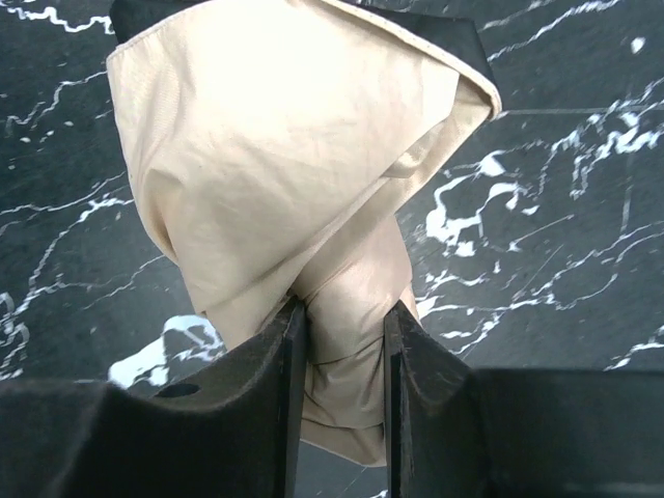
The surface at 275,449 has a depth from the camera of 84 millimeters.
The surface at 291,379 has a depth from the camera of 101 millimeters.
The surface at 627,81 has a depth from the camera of 167 millimeters.
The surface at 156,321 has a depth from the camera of 183 millimeters.
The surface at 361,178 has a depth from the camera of 96 millimeters.
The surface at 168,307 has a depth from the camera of 182 millimeters.
